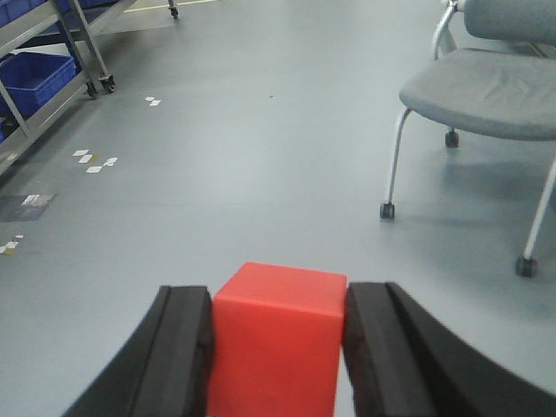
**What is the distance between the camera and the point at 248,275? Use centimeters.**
12.7 cm

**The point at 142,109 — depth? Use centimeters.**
259.4 cm

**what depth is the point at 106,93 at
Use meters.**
2.756 m

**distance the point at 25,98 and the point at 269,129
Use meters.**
1.259 m

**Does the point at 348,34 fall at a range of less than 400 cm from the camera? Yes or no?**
yes

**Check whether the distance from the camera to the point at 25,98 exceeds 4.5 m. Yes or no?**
no

